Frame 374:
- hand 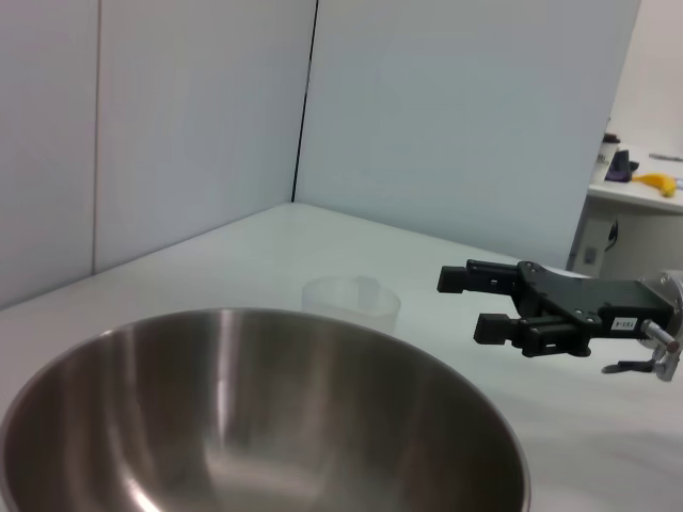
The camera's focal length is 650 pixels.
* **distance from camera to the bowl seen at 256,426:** 15 in
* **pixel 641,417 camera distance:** 20 in
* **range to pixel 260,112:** 32 in
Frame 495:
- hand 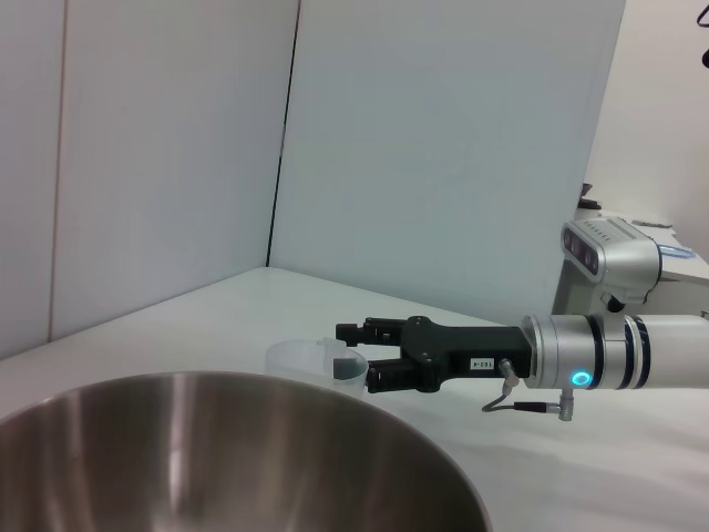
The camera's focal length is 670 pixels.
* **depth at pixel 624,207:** 103 in
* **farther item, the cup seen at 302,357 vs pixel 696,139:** Pixel 696,139
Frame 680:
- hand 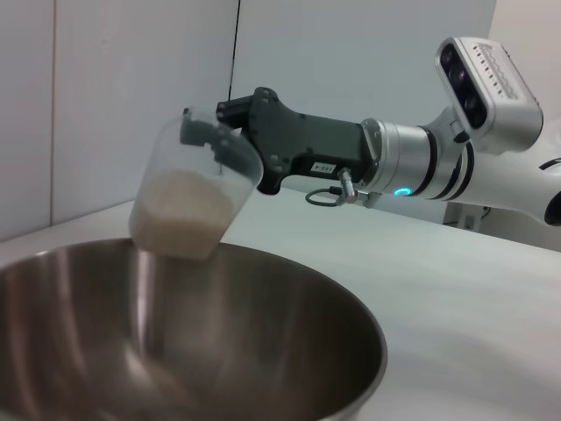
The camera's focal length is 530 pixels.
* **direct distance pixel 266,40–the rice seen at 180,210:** 24 in
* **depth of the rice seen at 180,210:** 14 in
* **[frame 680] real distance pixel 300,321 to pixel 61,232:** 14 in
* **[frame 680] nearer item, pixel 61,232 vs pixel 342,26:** Pixel 61,232
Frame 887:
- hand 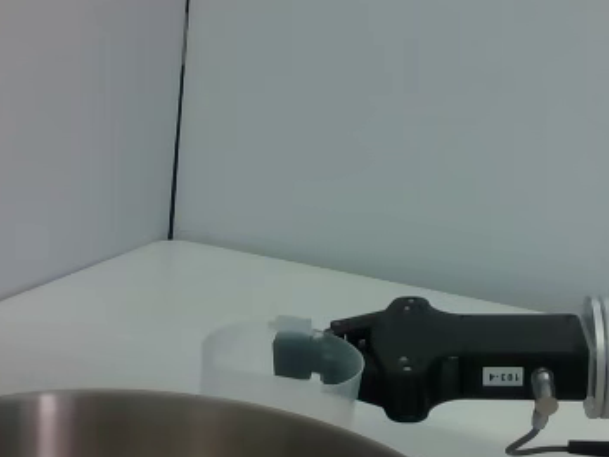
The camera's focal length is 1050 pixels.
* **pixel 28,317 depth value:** 28 in
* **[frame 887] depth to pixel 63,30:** 30 in
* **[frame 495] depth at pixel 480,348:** 20 in
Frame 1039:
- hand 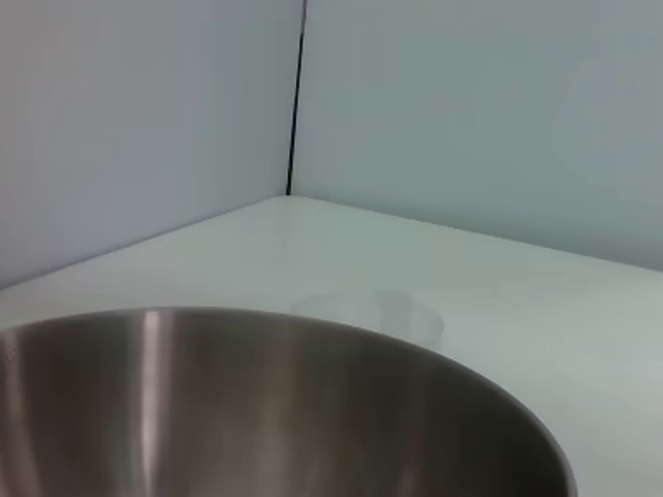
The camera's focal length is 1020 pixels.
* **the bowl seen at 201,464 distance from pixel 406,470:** 3 in
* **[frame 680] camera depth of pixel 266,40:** 36 in
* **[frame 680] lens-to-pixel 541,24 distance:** 95 in
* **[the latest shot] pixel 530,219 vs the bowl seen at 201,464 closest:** The bowl seen at 201,464
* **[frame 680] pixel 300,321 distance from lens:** 15 in
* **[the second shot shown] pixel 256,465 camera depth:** 15 in
